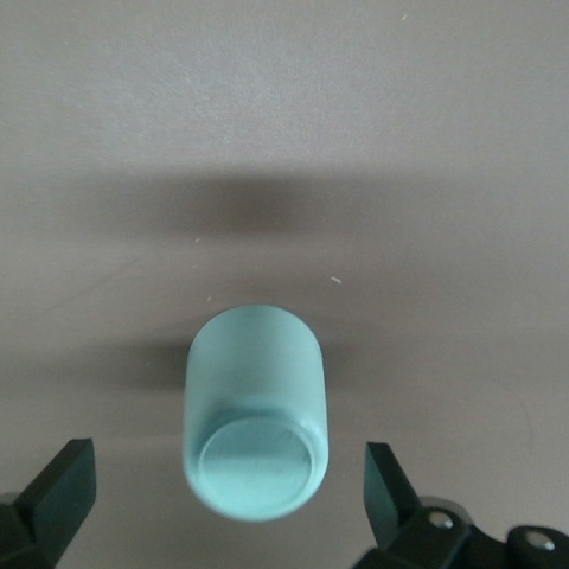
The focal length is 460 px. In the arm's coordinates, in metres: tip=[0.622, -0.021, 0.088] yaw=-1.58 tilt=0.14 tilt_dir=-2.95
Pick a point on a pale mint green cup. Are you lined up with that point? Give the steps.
Pale mint green cup: at (255, 426)
Going straight down, the gripper lands at: (235, 444)
Offset right in the image ≈ 0.007 m
Offset up in the image ≈ 0.007 m
Image right, in the arm's axes = (cos(yaw), sin(yaw)) = (cos(-1.58), sin(-1.58)) = (-0.009, -1.000)
Image up, in the arm's axes = (-sin(yaw), cos(yaw)) = (1.000, -0.009)
Move = offset right × image right + offset up × image up = 0.007 × (-0.009, -1.000) + 0.007 × (1.000, -0.009) = (0.007, -0.007) m
New position = tip + move = (0.622, -0.021) + (0.007, -0.007) = (0.629, -0.028) m
Length of the move = √(0.007² + (-0.007)²) = 0.010 m
Lined up (within 0.02 m)? 0.010 < 0.02, so yes
